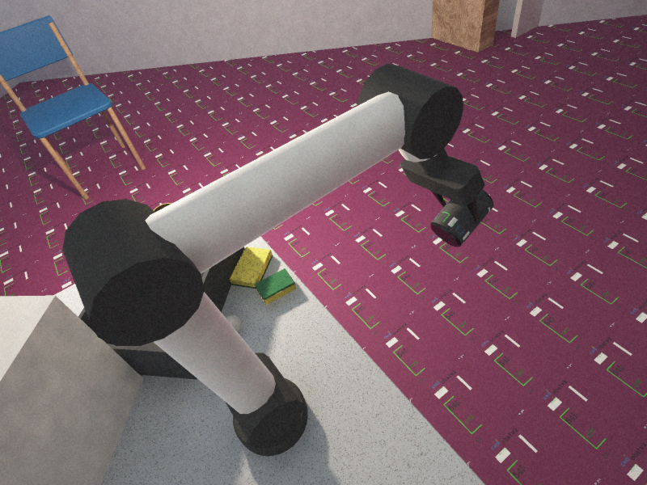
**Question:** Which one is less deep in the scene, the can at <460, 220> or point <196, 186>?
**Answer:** The can at <460, 220>

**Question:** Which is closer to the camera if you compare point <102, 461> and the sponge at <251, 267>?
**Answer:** Point <102, 461>

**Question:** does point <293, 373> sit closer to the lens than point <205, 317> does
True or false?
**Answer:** False

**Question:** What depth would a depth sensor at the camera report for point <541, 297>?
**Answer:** 161cm

